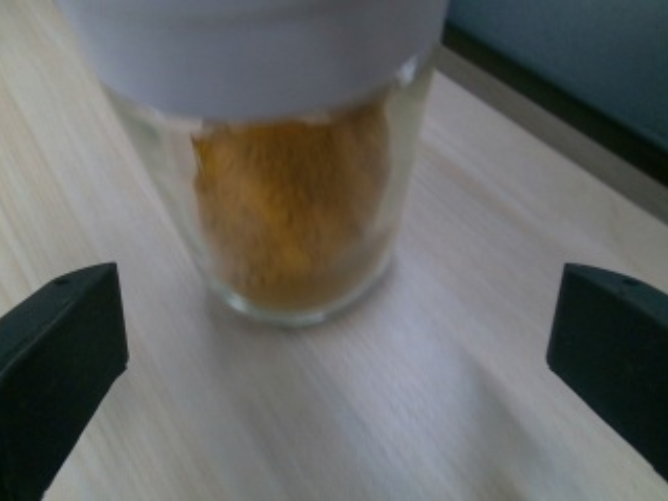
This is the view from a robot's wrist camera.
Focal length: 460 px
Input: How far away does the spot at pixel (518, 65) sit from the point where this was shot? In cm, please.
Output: ~20.7 cm
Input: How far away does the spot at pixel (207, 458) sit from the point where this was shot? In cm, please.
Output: ~13.7 cm
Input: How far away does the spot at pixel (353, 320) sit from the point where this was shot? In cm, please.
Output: ~15.6 cm
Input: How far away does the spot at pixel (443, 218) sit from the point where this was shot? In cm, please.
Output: ~17.3 cm
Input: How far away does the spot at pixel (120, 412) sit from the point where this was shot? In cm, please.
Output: ~14.3 cm
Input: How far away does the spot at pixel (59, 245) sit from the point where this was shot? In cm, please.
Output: ~17.5 cm
